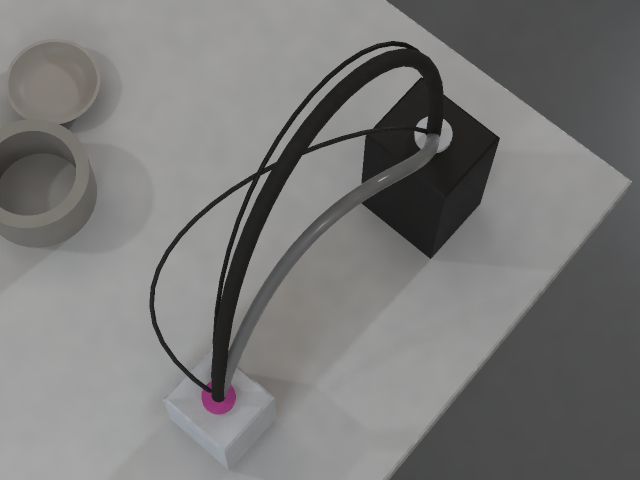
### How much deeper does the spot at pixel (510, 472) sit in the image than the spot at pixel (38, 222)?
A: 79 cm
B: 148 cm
A

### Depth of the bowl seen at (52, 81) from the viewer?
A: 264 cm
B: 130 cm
B

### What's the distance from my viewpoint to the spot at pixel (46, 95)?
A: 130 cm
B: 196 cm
A

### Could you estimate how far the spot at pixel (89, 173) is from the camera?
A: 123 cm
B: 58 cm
A

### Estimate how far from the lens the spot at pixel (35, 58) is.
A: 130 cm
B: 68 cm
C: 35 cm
A

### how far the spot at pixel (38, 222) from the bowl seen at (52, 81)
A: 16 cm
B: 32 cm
A

